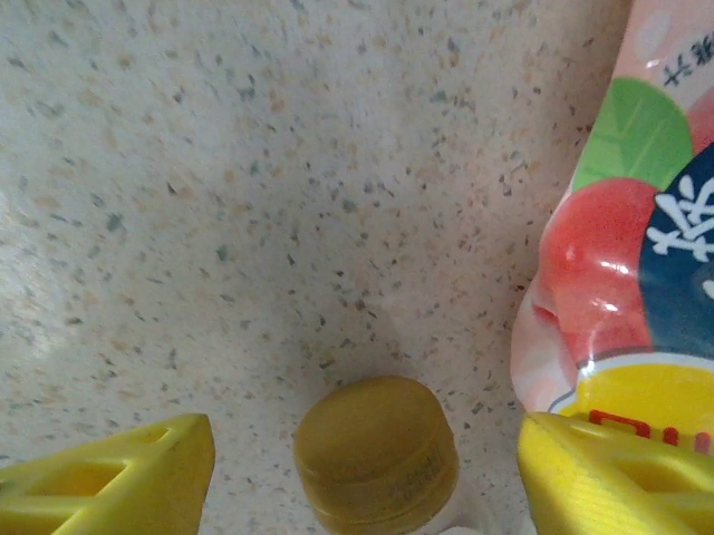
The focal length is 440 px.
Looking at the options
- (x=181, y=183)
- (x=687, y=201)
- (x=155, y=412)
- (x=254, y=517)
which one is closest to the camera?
(x=687, y=201)

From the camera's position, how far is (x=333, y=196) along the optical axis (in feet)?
0.374

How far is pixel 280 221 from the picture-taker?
0.113 meters

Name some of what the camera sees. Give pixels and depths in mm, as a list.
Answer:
- pink-labelled bottle (636, 223): 86 mm

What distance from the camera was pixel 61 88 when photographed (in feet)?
0.309

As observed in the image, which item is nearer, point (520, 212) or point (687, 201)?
point (687, 201)

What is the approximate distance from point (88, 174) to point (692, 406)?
136mm

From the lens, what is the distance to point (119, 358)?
11.8 cm

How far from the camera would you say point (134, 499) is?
0.063 metres

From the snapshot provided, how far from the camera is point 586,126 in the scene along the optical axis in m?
0.121

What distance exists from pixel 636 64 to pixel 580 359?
6.4cm

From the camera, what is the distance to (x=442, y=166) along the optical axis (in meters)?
0.117

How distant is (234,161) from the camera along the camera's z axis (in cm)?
10.6

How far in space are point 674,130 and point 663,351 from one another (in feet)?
0.141

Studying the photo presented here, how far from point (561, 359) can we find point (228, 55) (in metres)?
0.102

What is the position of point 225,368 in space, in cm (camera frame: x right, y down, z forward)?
(-3.8, 2.8, 12.5)

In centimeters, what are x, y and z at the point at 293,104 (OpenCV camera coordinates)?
(-1.5, -4.0, 10.4)

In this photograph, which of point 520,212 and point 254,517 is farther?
point 254,517
